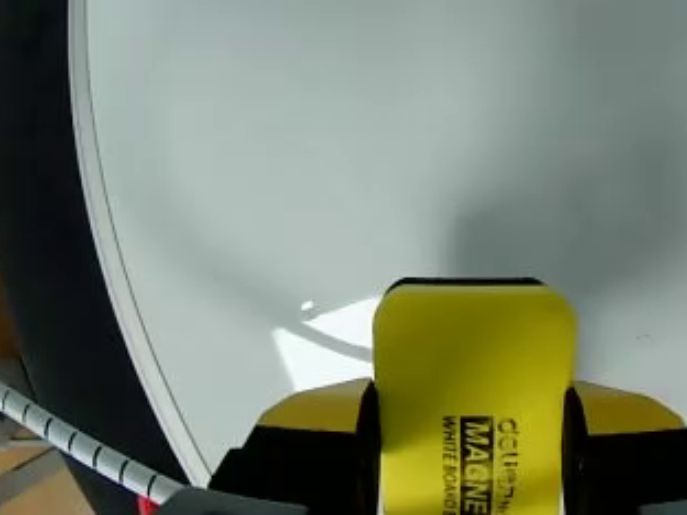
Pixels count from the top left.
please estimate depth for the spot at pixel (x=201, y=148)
I'd say 20.3 cm.
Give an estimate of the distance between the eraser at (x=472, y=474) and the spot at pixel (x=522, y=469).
Straight line: 1.2 cm.
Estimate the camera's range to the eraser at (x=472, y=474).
Approximately 9.7 cm.
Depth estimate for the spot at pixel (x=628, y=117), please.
Roughly 15.2 cm from the viewpoint.
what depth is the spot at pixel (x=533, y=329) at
Its depth is about 9.2 cm.
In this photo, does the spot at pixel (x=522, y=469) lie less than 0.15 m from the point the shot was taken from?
yep
